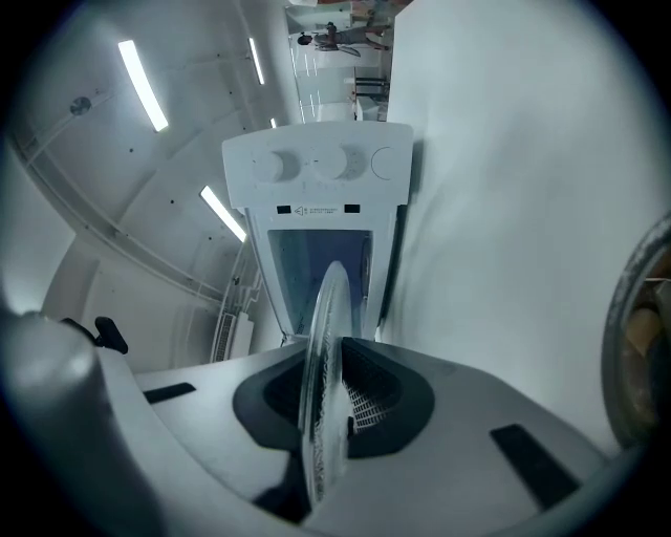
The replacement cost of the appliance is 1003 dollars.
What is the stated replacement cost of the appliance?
The stated replacement cost of the appliance is 1003 dollars.
Give the depth of the control panel @ <320, 169> relative to the camera. Give it in centimetres.
14.9 centimetres.
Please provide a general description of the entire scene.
The photo is a wide, circular-looking view of a bright indoor space with white surfaces and long ceiling lights. A white appliance with round controls and a bluish rectangular section stands near the centre, with a clear, thin object in front of it. Grey surfaces with black parts fill the lower portion, and a person is visible in the background near the top.
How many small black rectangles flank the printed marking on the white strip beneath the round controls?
There are two small black rectangles flanking the printed marking.
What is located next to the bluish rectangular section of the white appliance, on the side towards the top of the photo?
A white panel with round controls is located next to the bluish rectangular section.
